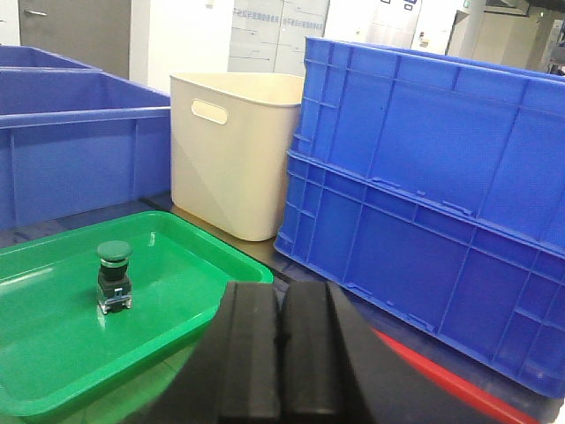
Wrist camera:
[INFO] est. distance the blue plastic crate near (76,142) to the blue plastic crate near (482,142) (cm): 55.3
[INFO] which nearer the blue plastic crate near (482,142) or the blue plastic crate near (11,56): blue plastic crate near (482,142)
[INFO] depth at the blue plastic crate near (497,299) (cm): 49.0
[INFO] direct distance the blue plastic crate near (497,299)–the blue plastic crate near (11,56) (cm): 116.9
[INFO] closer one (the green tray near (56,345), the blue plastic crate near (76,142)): green tray
